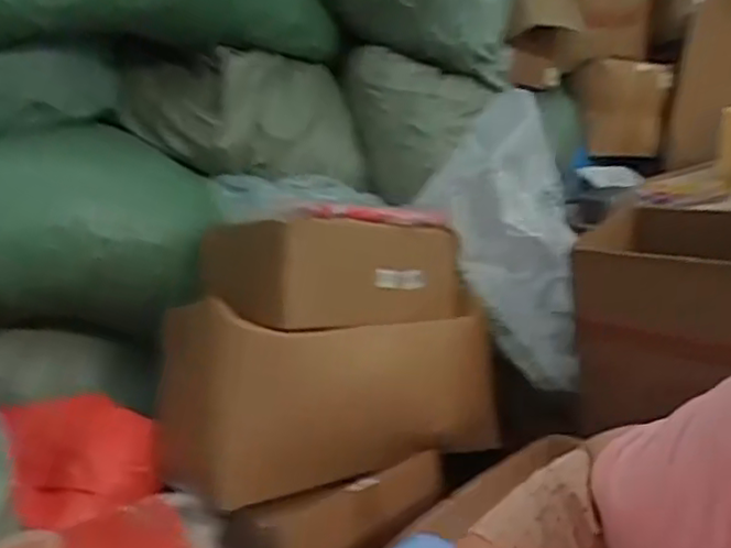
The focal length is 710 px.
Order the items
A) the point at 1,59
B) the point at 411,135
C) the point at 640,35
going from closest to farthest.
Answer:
1. the point at 1,59
2. the point at 411,135
3. the point at 640,35

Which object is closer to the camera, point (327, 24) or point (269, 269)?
point (269, 269)

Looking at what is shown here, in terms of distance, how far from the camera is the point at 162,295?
1.286 metres

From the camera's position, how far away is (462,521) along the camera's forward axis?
3.398ft

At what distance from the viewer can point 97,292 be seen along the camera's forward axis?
4.130ft

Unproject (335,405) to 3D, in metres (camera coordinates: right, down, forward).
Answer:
(-0.047, 0.208, 1.131)

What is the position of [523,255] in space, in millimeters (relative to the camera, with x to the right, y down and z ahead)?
(297, -34, 1328)

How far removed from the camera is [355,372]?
1.122m

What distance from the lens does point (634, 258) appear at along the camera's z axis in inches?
41.41

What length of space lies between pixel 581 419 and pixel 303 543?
66.4 centimetres

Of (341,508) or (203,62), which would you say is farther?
(203,62)

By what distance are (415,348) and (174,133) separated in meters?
0.584

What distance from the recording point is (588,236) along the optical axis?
43.44 inches

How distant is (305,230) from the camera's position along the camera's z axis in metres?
1.109

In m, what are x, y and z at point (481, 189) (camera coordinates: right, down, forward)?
(0.205, -0.149, 1.251)

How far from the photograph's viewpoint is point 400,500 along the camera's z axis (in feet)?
3.725

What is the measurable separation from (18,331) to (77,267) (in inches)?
6.19

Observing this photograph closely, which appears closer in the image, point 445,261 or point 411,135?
point 445,261

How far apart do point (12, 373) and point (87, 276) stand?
23.0 centimetres

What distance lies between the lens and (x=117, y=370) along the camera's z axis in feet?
4.381

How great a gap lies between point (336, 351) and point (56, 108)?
596mm

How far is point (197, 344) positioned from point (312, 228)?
0.273 meters

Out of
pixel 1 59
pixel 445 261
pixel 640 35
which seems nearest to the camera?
pixel 1 59
